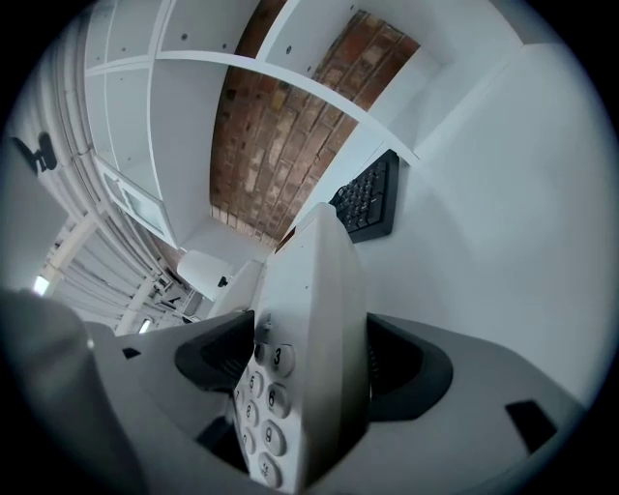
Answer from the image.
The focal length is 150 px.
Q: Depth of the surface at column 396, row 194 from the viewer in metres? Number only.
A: 0.168
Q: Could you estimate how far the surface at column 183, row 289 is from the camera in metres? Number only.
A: 3.065
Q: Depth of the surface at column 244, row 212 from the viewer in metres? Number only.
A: 0.758
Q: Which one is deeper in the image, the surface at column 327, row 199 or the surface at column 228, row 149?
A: surface at column 228, row 149
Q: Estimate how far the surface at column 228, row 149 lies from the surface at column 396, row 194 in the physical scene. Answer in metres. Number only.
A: 0.650
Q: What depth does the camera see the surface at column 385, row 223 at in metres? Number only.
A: 0.156
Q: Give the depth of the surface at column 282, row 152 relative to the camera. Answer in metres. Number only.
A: 0.486
